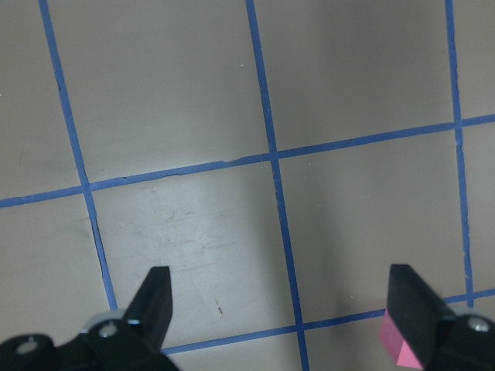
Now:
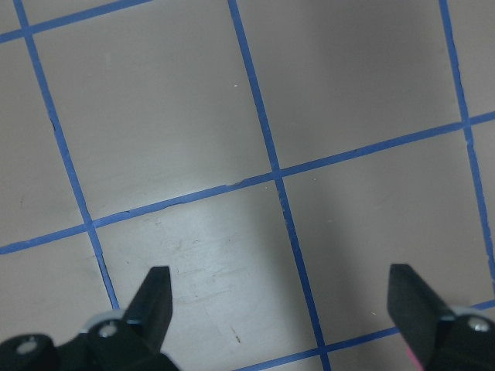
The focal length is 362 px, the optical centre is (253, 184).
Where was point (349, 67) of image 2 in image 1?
[353, 59]
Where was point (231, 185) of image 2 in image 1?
[228, 162]
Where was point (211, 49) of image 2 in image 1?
[221, 26]
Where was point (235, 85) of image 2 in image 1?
[241, 64]
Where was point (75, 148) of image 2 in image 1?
[78, 110]
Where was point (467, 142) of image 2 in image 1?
[457, 142]
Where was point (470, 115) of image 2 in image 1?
[463, 117]
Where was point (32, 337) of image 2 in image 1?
on the gripper
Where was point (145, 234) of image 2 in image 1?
[140, 201]
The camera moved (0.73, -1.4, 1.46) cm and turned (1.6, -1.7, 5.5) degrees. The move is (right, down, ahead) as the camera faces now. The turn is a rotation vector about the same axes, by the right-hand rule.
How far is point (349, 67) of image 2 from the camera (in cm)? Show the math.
In image 1: (353, 59)
Lens distortion: small
Without the rotation = (353, 59) rotated by (-1.6, 1.7, -5.5) degrees = (352, 60)
Disparity in y = 60 - 67 = -7 px, too small to triangulate
Depth ≈ 43.0 cm
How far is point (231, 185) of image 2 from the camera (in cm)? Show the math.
In image 1: (228, 162)
Lens distortion: small
Without the rotation = (228, 162) rotated by (-1.6, 1.7, -5.5) degrees = (237, 174)
Disparity in y = 174 - 185 = -11 px
Pixels from centre = 174 - 184 = -10 px
Depth = (focal length * move down - pixels from centre * move ahead) / disparity = (362 * (-1.4) - (-10) * 1.46) / (-11) = (-506.8 - (-14.6)) / (-11) = -492.2 / (-11) = 44.7 cm
